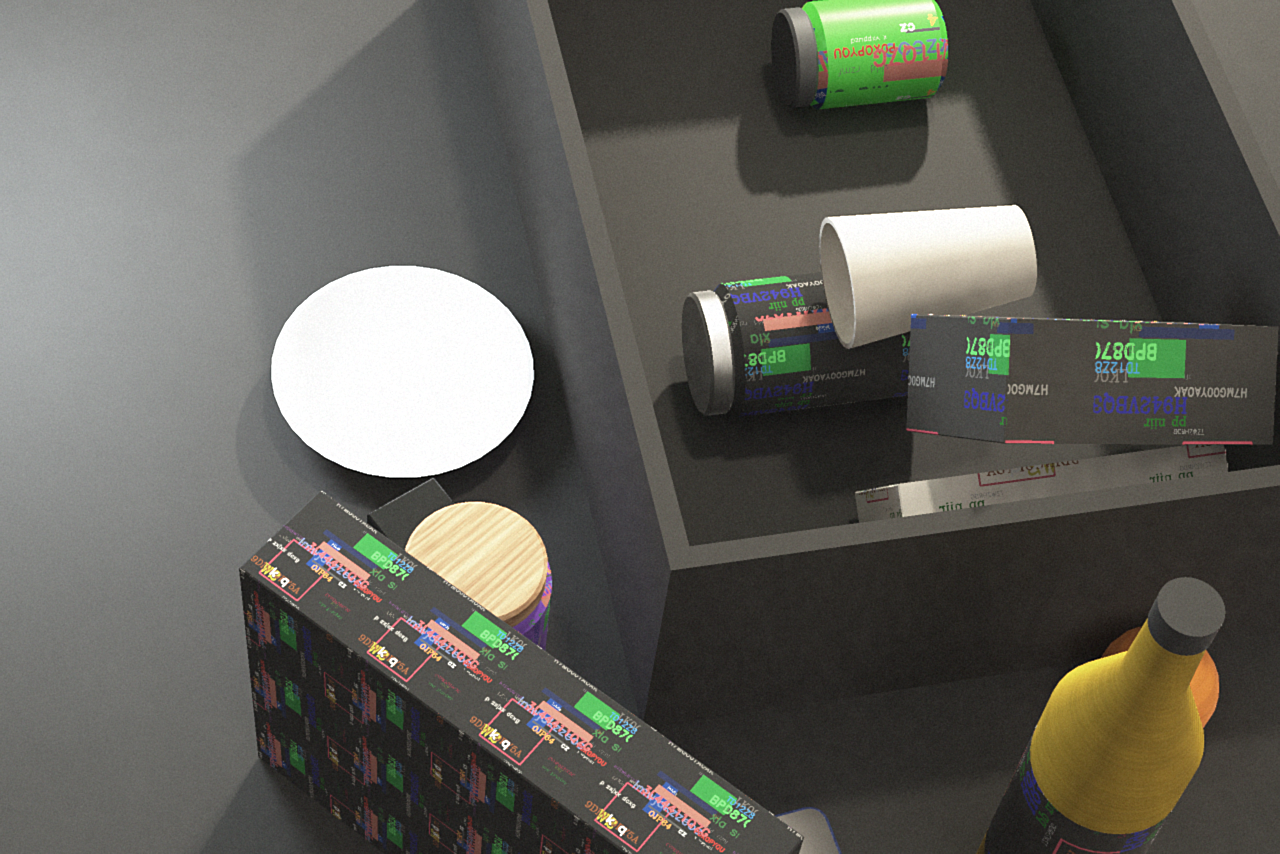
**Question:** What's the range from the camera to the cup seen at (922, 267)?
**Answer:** 1.34 meters

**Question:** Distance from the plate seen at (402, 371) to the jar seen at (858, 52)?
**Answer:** 0.37 meters

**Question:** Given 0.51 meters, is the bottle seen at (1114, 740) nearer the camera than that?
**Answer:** No

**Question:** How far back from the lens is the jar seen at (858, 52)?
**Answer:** 1.55 meters

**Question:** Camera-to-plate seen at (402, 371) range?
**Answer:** 1.44 meters

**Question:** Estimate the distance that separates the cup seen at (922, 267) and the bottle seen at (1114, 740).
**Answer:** 0.34 meters

